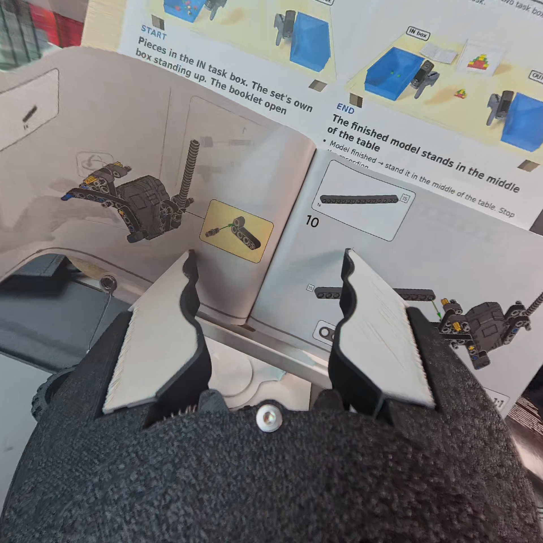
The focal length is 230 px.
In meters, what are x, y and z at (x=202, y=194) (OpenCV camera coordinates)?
(-0.044, -0.049, 0.145)

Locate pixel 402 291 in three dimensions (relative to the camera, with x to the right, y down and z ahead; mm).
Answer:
(86, 13, 150)

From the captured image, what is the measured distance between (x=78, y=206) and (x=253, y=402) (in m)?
0.263

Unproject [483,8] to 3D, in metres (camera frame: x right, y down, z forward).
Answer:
(0.116, -0.145, 0.125)

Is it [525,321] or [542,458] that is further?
[542,458]

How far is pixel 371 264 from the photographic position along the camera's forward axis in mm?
150

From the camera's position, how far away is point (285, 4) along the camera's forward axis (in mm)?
133

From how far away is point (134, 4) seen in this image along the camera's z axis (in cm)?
14.0

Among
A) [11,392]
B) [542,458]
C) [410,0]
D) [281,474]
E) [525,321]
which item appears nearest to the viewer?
[281,474]

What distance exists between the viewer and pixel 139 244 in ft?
0.504

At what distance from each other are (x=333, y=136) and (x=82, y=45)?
6.66 inches

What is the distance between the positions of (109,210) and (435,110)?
0.213 metres

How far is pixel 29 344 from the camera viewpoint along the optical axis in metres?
0.258

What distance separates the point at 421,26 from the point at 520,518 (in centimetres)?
20.7

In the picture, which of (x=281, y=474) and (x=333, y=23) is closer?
(x=281, y=474)

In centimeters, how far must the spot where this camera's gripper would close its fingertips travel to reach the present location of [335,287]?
5.0

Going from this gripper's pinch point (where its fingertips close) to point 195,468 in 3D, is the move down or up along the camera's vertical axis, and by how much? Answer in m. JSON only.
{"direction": "down", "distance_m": 0.053}

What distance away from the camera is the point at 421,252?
0.146 m

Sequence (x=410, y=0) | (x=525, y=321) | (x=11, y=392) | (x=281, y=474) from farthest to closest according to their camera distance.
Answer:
(x=11, y=392) → (x=525, y=321) → (x=410, y=0) → (x=281, y=474)

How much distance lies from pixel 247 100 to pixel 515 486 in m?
0.189

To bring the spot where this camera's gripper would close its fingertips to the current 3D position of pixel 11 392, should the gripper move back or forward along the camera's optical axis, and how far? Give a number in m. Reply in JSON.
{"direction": "forward", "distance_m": 0.071}

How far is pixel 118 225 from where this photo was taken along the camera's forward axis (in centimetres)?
15.5

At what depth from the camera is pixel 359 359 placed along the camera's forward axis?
0.069 m

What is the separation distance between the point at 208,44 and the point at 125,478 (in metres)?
0.203

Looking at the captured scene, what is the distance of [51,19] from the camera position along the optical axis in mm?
3106

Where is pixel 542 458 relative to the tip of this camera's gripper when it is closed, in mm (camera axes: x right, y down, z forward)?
(209, 159, 23)

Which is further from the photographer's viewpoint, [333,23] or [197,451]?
[333,23]
